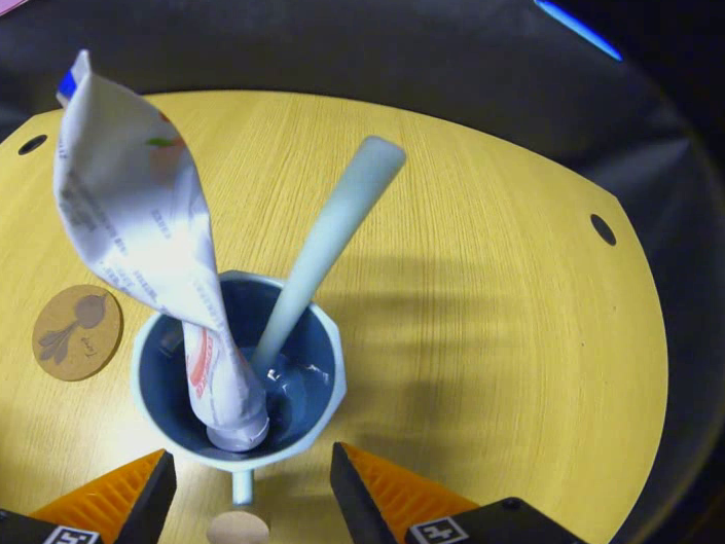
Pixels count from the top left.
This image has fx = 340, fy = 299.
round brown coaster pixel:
(78, 331)
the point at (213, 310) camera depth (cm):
7.8
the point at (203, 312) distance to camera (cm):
7.7
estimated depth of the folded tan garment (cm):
no folded tan garment visible
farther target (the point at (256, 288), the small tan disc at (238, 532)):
point at (256, 288)
